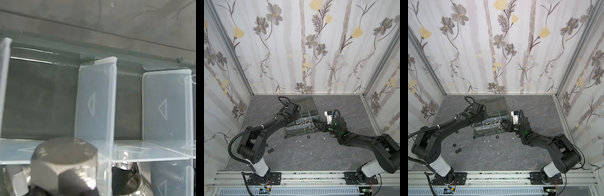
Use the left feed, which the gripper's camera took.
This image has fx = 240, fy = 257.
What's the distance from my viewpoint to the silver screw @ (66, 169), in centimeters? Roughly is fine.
Roughly 8 centimeters from the viewpoint.
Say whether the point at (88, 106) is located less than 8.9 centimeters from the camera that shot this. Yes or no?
no
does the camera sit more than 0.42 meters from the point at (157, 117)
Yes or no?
no
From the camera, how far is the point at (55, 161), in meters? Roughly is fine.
I'd say 0.09 meters.
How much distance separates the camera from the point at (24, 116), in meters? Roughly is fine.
About 0.19 meters from the camera.
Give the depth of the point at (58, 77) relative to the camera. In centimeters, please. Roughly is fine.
It's about 20 centimeters away.
